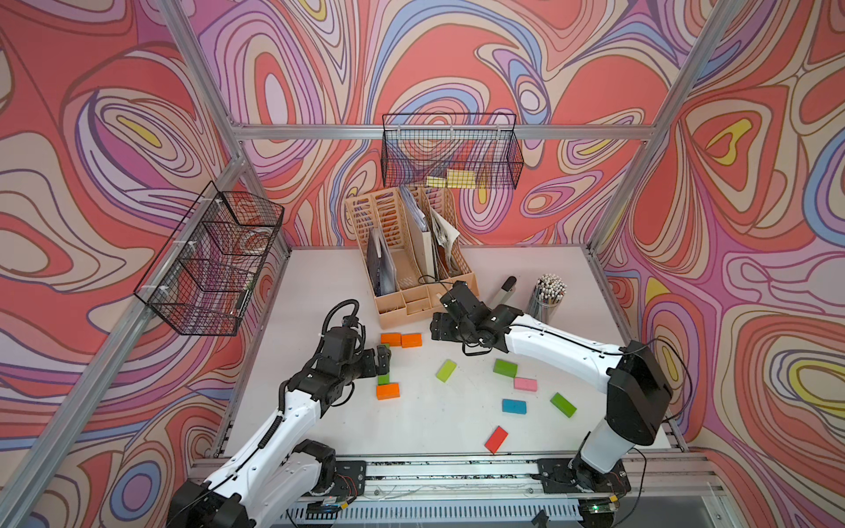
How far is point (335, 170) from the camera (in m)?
1.03
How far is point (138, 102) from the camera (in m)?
0.63
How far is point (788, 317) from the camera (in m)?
0.60
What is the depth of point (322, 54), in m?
0.79
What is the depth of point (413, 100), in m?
0.88
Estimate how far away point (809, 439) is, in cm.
56.6
